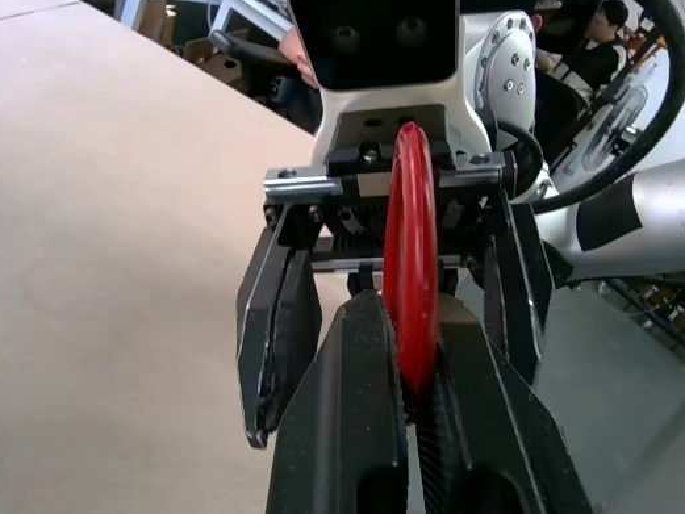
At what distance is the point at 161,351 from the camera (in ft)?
0.840

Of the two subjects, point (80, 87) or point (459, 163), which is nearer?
point (459, 163)

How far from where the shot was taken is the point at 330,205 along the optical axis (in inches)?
6.33

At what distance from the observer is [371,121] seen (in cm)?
16.4

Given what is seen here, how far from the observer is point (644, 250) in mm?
299

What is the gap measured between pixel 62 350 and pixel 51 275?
4.8cm

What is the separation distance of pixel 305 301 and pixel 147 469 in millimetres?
114

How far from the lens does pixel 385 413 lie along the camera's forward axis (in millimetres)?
61

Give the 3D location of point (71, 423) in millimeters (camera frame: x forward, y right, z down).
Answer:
(206, -108, 67)

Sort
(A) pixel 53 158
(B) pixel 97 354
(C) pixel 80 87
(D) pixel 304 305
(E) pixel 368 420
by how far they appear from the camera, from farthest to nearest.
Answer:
(C) pixel 80 87 → (A) pixel 53 158 → (B) pixel 97 354 → (D) pixel 304 305 → (E) pixel 368 420

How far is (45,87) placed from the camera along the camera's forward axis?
0.389m

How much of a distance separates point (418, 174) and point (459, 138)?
0.092m

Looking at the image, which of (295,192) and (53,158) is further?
(53,158)

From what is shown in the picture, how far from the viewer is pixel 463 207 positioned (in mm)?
152

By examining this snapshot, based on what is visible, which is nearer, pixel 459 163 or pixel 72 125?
pixel 459 163

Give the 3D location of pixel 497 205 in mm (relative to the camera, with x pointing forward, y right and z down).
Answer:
(150, 45, -15)

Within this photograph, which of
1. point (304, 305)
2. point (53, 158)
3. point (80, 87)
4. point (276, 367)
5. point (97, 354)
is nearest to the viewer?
point (276, 367)

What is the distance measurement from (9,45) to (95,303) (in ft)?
0.911

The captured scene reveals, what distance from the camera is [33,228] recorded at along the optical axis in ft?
0.903

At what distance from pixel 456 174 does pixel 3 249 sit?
227 mm

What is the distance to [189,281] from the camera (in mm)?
307

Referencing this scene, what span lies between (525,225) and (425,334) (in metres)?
0.088

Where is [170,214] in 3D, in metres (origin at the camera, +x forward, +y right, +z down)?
(0.348, -0.114, -0.028)
